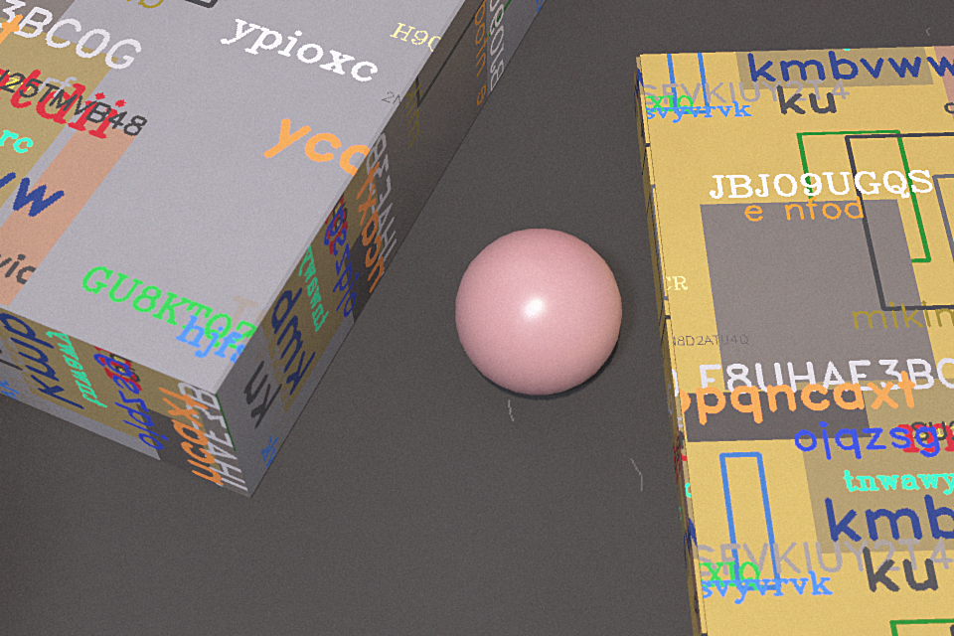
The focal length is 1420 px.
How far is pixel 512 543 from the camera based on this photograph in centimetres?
32.8

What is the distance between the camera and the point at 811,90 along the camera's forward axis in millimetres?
384

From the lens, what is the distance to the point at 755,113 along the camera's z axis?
380mm

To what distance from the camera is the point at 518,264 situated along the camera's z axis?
0.323 m

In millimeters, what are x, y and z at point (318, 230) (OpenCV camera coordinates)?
(-35, -20, 316)

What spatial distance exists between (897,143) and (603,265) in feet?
0.320

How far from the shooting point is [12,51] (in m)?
0.347

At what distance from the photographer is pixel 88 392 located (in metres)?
0.324

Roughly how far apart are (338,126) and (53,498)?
0.111 metres

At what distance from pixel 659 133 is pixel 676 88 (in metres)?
0.017

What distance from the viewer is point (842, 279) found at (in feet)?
1.149

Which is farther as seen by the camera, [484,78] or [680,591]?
[484,78]

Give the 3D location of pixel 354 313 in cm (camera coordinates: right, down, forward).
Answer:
(-3.1, -0.1, 35.9)

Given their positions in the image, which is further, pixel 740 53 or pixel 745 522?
pixel 740 53

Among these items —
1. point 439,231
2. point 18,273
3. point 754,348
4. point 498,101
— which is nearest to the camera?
point 18,273

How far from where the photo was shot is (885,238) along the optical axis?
0.357m

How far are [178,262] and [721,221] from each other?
0.138 metres
